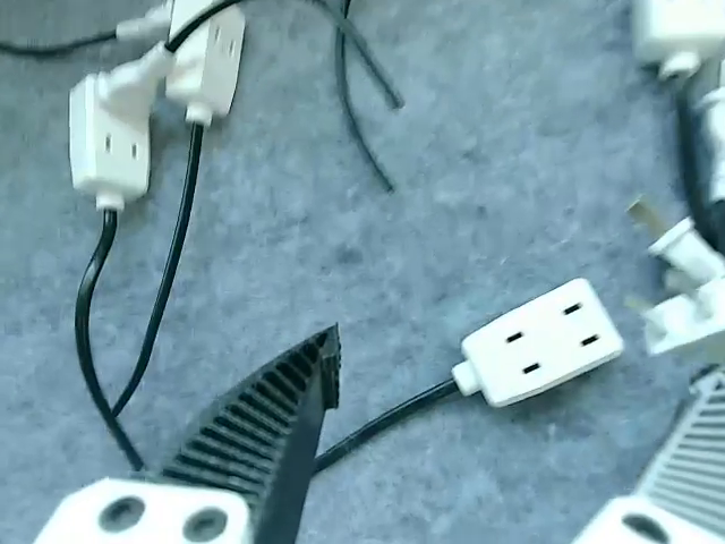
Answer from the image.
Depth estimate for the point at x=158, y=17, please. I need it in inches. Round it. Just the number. 9
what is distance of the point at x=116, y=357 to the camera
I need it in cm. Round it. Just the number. 23
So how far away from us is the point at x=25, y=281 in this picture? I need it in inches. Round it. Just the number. 10
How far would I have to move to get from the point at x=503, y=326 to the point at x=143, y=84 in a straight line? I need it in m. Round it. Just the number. 0.17
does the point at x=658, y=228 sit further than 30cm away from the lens No.
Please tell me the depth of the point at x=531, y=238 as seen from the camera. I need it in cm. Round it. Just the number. 20
